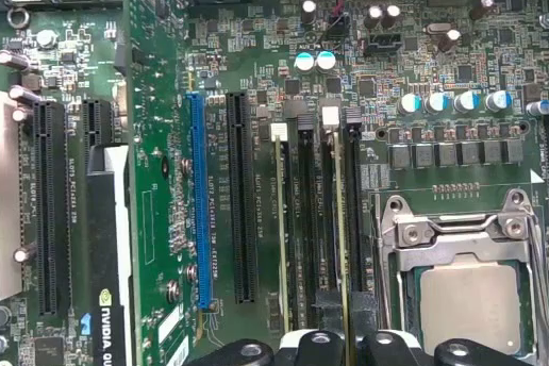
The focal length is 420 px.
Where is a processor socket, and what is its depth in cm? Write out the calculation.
Position in the image: (468, 302)
Opposite edges: (420, 304), (519, 304)
Span in pixels = 519 - 420 = 99 px
True span ≈ 4.4 cm
Distance = focal length · true span / span in pixels = 420 · 4.4 / 99 = 18.7 cm
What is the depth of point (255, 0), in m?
0.19
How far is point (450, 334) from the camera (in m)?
0.18
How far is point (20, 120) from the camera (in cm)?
17.5
